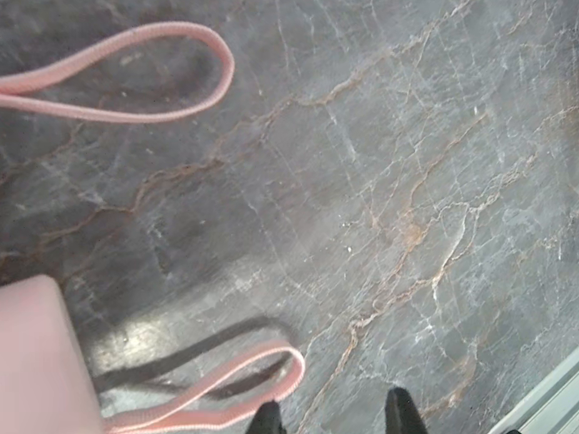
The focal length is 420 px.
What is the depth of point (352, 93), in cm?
16.4
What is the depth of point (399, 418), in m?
0.09
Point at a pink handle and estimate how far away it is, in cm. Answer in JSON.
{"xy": [157, 419], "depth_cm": 13.9}
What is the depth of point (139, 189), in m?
0.13
